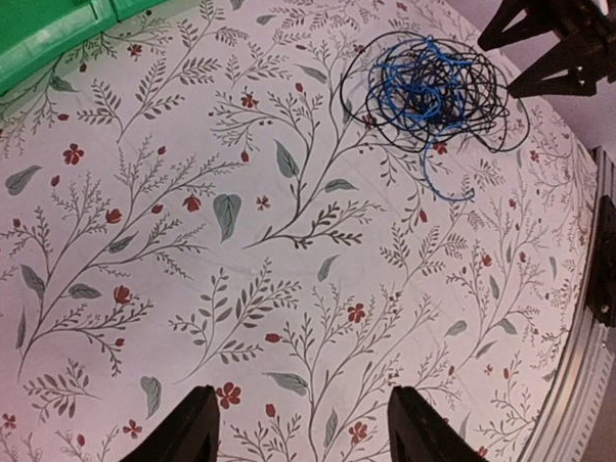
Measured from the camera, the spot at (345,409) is 9 inches away.
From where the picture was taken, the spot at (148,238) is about 8 inches away.
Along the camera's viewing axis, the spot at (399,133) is 12 inches out.
